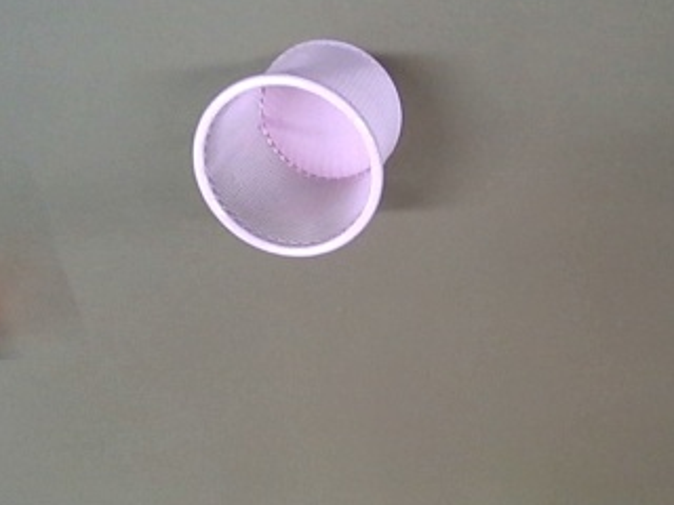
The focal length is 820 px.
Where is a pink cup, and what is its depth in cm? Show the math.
Position in the image: (293, 146)
Opposite edges: (214, 211), (398, 95)
Apparent size = √((398 − 214)² + (211 − 95)²) = 218 px
True size ≈ 11.9 cm
Depth = focal length × true size / apparent size = 820 × 11.9 / 218 = 44.8 cm
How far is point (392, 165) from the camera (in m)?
0.478
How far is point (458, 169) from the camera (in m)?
0.476
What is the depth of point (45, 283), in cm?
53.6
